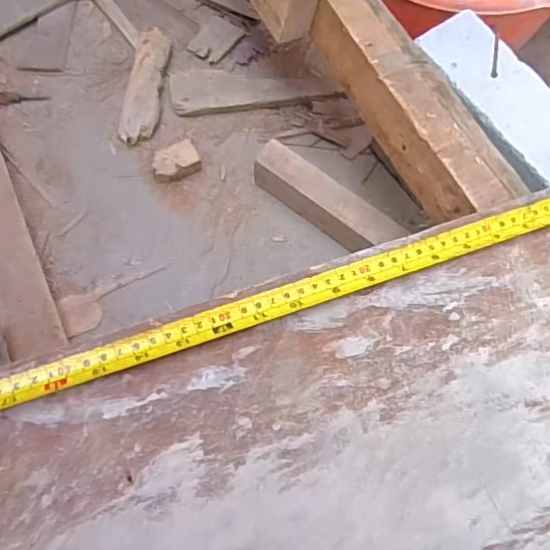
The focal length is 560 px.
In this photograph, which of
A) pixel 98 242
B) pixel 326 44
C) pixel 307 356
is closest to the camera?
pixel 307 356

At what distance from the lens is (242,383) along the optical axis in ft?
1.12

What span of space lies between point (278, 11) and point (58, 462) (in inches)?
16.99

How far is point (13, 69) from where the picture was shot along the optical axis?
2.335 feet

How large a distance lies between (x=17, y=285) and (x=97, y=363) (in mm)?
324

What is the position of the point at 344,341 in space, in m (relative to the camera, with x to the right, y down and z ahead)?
(0.043, 0.041, 0.361)

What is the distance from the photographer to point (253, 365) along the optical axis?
0.35 m

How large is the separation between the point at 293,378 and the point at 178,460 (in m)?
0.08

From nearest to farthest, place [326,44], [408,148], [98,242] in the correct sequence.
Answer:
[408,148] < [326,44] < [98,242]

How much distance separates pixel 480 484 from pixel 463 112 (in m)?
0.29

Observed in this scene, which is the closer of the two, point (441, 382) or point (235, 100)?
point (441, 382)

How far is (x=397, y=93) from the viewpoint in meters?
0.47

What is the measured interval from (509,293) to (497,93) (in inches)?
8.55

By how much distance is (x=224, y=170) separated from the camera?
2.293ft

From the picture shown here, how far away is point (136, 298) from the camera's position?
25.45 inches

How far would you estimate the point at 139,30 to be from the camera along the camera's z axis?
73.9 cm

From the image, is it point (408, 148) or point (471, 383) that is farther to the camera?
point (408, 148)

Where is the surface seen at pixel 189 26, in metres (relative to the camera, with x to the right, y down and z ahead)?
(-0.117, -0.342, 0.746)

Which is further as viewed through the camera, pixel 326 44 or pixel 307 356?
pixel 326 44

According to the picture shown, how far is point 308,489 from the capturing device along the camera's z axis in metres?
0.32

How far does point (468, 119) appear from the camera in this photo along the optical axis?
1.524ft

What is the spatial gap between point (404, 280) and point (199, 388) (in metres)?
0.15

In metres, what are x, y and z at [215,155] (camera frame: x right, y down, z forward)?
(-0.076, -0.152, 0.705)
